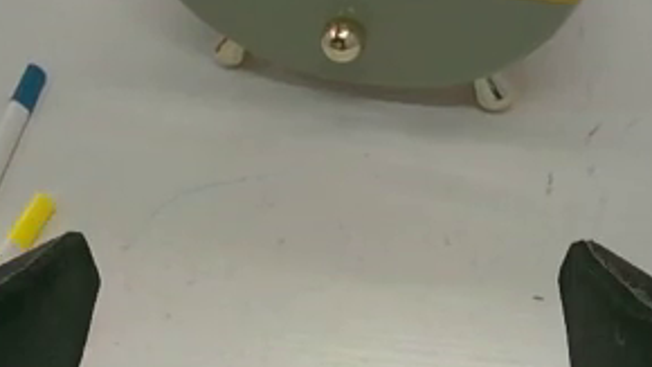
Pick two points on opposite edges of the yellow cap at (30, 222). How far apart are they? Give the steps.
Physical span ≈ 2.8 cm
Edges: (16, 244), (47, 197)
Span in pixels = √((47 − 16)² + (244 − 197)²) = 56 px
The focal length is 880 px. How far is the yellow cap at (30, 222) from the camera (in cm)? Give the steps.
Distance = focal length × physical span ÷ span in pixels = 880 × 2.8 ÷ 56 = 44.0 cm
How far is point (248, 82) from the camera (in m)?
0.508
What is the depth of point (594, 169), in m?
0.464
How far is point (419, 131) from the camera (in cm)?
48.3
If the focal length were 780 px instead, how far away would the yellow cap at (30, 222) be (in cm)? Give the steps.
Distance = focal length × physical span ÷ span in pixels = 780 × 2.8 ÷ 56 = 39.0 cm
